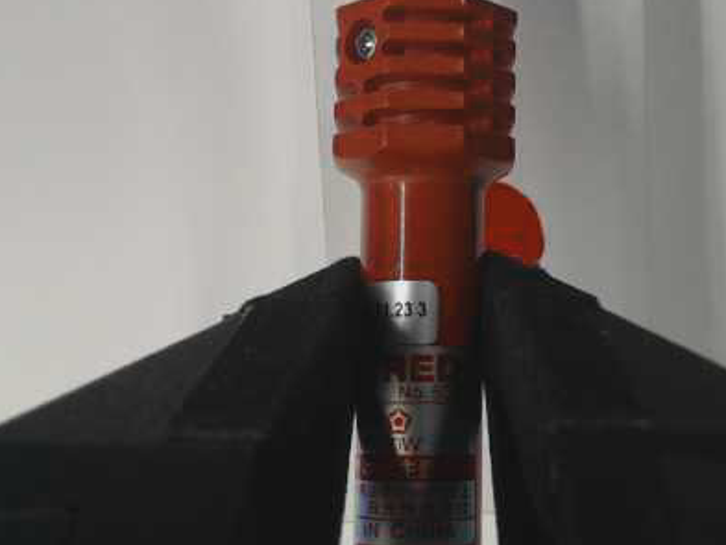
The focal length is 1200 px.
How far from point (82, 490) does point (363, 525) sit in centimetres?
7.8

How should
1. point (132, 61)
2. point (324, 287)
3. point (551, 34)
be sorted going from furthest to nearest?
point (132, 61) > point (551, 34) > point (324, 287)

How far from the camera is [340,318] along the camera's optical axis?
0.434 feet

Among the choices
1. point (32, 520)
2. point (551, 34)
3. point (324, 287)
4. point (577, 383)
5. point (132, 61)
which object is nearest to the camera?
point (32, 520)

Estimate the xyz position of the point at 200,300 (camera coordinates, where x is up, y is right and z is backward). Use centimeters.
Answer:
(-0.5, -3.0, -22.6)

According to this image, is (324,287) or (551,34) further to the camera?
(551,34)

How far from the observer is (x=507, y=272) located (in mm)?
144

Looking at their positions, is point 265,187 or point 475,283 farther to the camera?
point 265,187

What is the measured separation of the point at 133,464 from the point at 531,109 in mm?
127

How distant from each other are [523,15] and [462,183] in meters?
0.050

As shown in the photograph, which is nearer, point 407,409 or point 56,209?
point 407,409

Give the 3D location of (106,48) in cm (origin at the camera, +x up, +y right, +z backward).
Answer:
(4.0, -4.6, -21.9)

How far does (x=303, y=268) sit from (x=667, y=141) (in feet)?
0.233

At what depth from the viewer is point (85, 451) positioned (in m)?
0.085

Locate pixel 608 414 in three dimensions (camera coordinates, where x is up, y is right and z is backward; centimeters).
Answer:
(-1.1, 1.8, -9.0)

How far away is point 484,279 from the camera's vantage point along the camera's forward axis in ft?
0.498

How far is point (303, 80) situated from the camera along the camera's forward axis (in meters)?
0.218

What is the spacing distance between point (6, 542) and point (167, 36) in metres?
0.156

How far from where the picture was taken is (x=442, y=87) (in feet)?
0.502

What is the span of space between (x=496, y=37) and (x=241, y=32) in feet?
0.244

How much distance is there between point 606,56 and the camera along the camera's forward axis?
19.4cm

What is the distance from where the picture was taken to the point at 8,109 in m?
0.222

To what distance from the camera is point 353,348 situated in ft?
0.479
